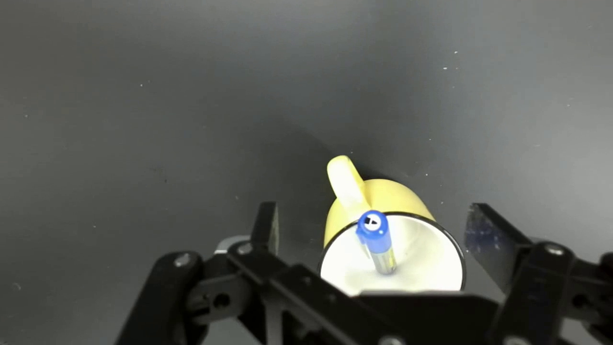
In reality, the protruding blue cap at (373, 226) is 1.7 cm wide.
